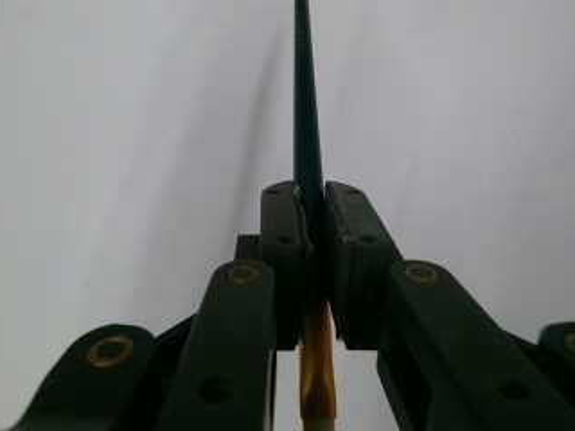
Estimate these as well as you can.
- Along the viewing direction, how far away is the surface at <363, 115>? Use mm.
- It's about 188 mm away.
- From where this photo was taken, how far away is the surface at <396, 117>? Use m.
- The surface at <396, 117> sits about 0.187 m away.
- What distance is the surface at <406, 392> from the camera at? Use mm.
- About 69 mm from the camera.
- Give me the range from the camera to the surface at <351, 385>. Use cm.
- Approximately 18.5 cm.
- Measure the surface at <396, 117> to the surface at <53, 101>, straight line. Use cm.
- roughly 18.0 cm
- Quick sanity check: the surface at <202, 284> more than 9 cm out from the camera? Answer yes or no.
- Yes
